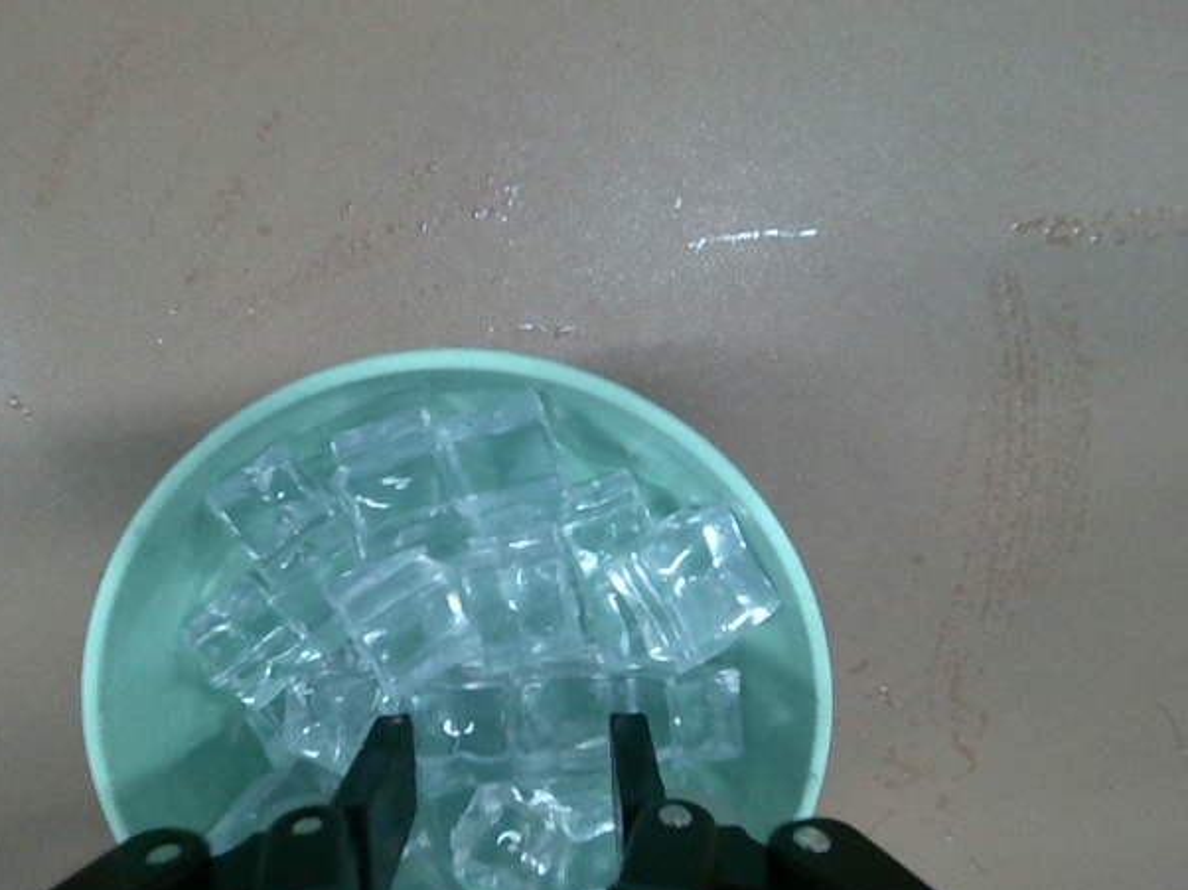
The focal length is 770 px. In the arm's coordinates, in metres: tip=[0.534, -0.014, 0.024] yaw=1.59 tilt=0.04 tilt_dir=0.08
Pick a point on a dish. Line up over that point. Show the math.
Dish: at (152, 573)
Where the gripper would land: (510, 754)
Offset right in the picture ~ -0.063 m
Offset up in the picture ~ 0.046 m
Picture right, in the arm's axes = (cos(yaw), sin(yaw)) = (cos(1.59), sin(1.59)) = (-0.019, 1.000)
Picture up, in the arm's axes = (-sin(yaw), cos(yaw)) = (-1.000, -0.019)
Move = offset right * picture right + offset up * picture up = -0.063 * (-0.019, 1.000) + 0.046 * (-1.000, -0.019) = (-0.045, -0.064) m
New position = tip + move = (0.534, -0.014) + (-0.045, -0.064) = (0.489, -0.078) m
Length of the move = sqrt((-0.045)**2 + (-0.064)**2) = 0.078 m
Lined up before the move (within 0.02 m)? 0.078 >= 0.02, so no
